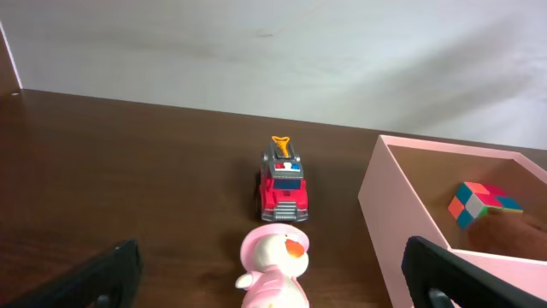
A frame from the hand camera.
Should I tell a person facing the camera to turn to their left from the toy truck at (282, 193) to find the multicolour cube at (479, 197)?

yes

A tray lid slides in from the camera's right side. Which is hidden first: the brown plush animal at (504, 233) or the pale toy at (276, 243)?

the brown plush animal

As a diptych made by cutting this image in two, which panel shows the multicolour cube at (479, 197), right or left?

right

To centre the brown plush animal at (504, 233) in the frame, would a right or left pan of the camera help?

right

